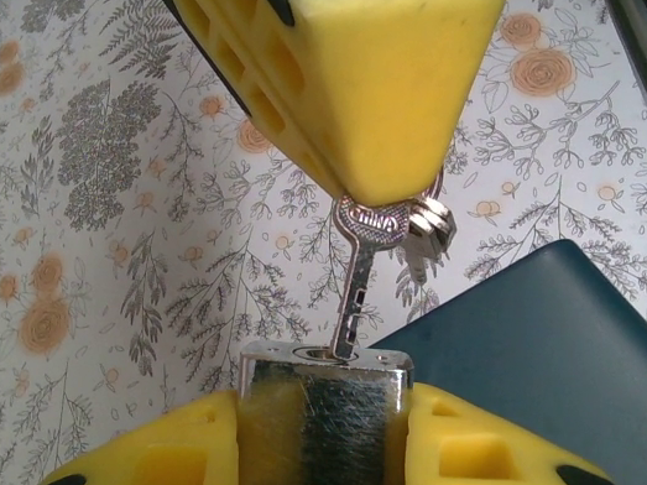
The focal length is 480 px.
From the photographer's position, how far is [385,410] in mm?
78

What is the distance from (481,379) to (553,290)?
26 mm

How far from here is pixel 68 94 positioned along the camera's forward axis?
1.464 feet

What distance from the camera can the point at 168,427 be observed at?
0.076 meters

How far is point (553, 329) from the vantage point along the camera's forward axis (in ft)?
0.356

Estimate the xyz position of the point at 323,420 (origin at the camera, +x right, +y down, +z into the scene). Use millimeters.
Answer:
(0, 29, 78)

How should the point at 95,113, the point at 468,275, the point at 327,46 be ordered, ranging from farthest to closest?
the point at 95,113 → the point at 468,275 → the point at 327,46

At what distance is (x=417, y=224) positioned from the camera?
3.73 inches

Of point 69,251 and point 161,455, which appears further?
point 69,251

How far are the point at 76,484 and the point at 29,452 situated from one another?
33.2 cm

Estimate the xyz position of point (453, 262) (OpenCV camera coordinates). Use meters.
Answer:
(0.079, 0.012, 0.295)

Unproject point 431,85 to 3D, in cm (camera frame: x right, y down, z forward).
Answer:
(1.7, -2.4, 7.5)

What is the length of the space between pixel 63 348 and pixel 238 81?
320mm

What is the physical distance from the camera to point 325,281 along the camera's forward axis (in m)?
0.312

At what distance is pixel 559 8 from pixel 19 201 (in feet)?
1.504

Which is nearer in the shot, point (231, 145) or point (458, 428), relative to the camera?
point (458, 428)

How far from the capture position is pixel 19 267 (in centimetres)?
38.4

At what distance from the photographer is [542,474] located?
0.062 metres

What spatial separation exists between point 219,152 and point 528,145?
222 millimetres

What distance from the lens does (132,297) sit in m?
0.345

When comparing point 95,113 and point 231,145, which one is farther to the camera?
point 95,113

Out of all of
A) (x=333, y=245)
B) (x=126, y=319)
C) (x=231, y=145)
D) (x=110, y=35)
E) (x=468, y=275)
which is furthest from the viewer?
(x=110, y=35)

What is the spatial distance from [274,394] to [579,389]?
0.068 meters
